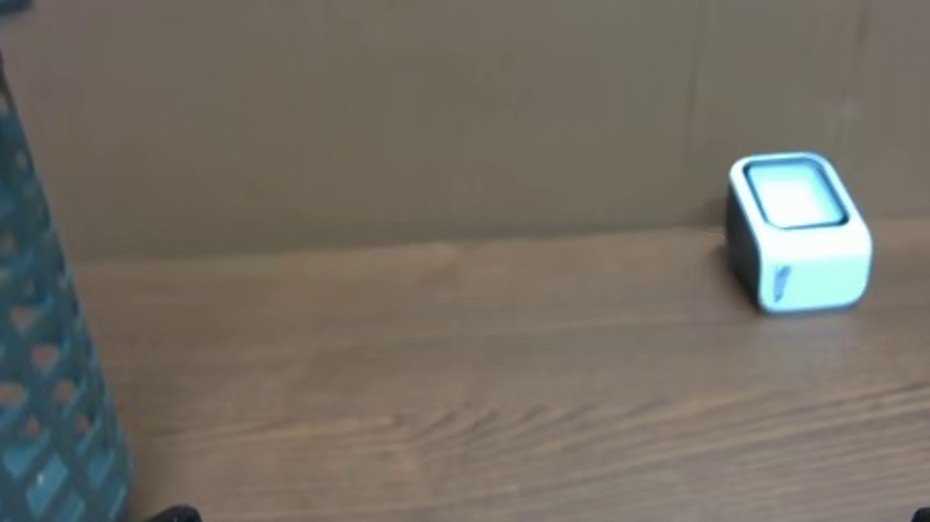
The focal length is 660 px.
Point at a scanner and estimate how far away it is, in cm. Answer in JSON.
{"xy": [799, 234], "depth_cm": 51.6}
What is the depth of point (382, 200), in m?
0.65
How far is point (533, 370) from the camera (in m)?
0.49
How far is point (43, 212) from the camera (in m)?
0.28
